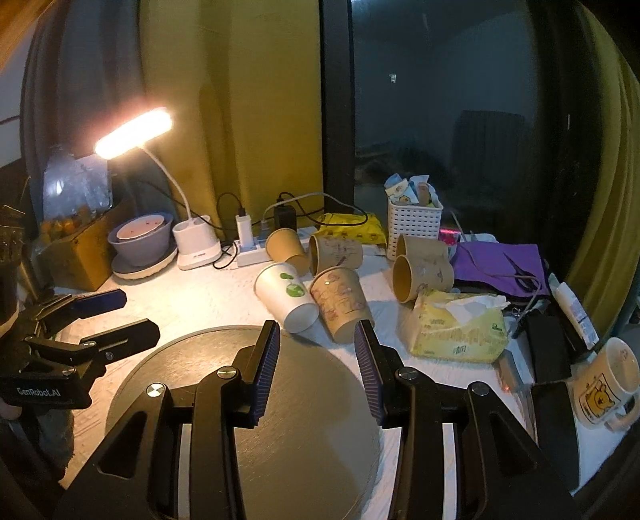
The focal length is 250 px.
> Seen from the camera, does reaching the yellow tissue pack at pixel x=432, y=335 from its right put the hand between the white paper cup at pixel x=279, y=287 and the yellow tissue pack?
(A) yes
(B) no
B
> Splitting the picture with one vertical line so the white paper cup and the yellow tissue pack land on different sides, which side gets the white paper cup: left or right?
(A) left
(B) right
A
